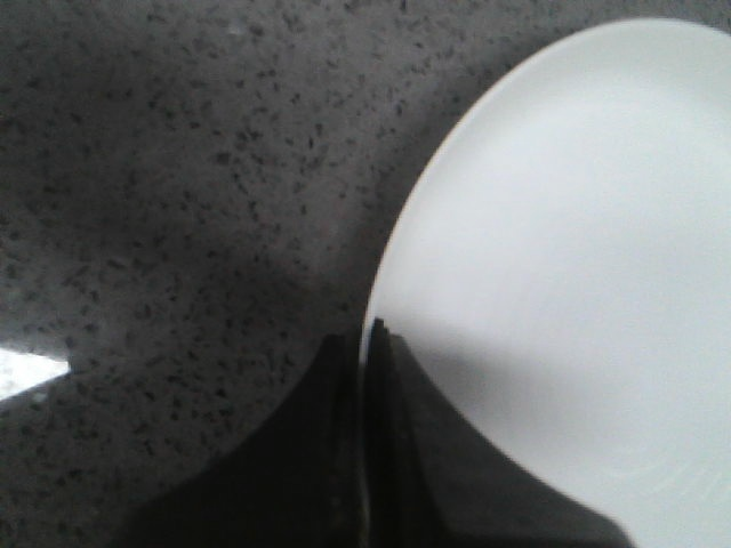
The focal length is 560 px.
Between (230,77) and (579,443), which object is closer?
(230,77)

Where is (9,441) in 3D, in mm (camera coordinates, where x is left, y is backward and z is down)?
(68, -107, 37)

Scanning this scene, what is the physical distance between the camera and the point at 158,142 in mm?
119

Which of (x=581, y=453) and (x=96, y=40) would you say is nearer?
(x=96, y=40)

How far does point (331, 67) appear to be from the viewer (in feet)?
0.440

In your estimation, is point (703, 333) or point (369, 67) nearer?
point (369, 67)

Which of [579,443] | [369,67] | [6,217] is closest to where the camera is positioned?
[6,217]

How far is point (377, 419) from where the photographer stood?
4.12 inches

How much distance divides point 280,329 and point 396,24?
80 mm

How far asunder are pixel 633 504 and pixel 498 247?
0.087 metres

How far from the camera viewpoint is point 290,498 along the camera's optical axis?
6.2 cm

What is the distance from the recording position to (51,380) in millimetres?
110

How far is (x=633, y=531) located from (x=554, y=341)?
62 millimetres

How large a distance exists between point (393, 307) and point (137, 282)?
5.9 cm

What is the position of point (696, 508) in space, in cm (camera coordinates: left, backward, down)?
(-10.1, -17.3, 8.0)

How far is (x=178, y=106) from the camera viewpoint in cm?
12.1

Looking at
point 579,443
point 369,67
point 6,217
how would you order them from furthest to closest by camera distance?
point 579,443, point 369,67, point 6,217

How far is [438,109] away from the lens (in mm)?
144

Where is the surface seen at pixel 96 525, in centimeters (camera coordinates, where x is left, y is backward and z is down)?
(5.4, -11.2, 5.5)

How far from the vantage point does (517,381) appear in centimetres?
15.3

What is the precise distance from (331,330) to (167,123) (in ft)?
0.192

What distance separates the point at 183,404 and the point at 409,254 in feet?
0.208

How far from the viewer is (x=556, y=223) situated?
0.159 meters
